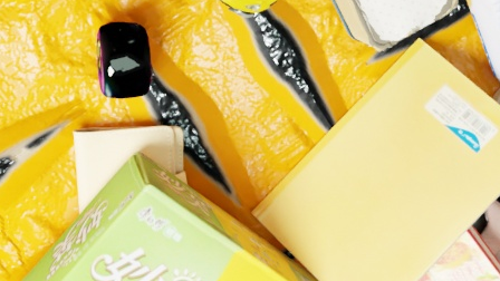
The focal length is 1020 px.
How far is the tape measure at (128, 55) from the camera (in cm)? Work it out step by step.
Edge pixels: (124, 22), (124, 98)
Actual size ≈ 5.7 cm
Apparent size = 98 − 22 = 76 px
Distance = focal length × actual size ÷ apparent size = 1020 × 5.7 ÷ 76 = 76.5 cm
